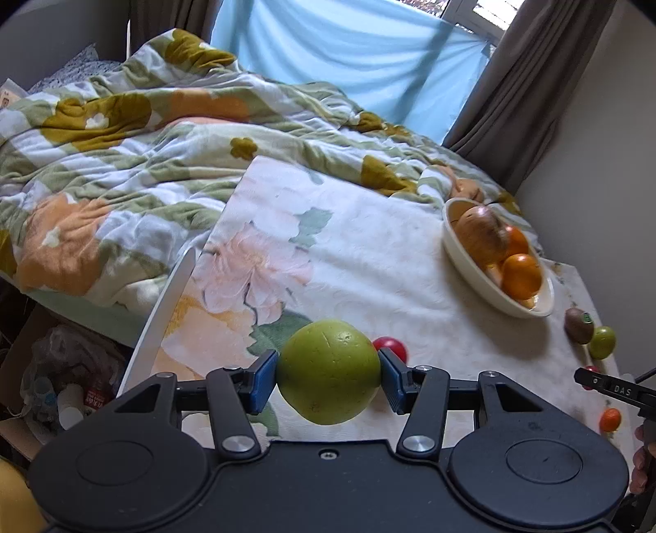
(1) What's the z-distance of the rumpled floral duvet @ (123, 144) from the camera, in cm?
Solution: 56.2
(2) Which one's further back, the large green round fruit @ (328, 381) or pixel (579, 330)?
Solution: pixel (579, 330)
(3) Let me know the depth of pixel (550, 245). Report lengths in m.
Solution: 1.029
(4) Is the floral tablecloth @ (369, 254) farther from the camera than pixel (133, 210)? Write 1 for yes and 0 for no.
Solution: 0
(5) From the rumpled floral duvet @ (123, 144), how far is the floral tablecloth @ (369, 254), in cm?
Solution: 68.1
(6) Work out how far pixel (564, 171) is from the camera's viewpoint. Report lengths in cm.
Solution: 96.9
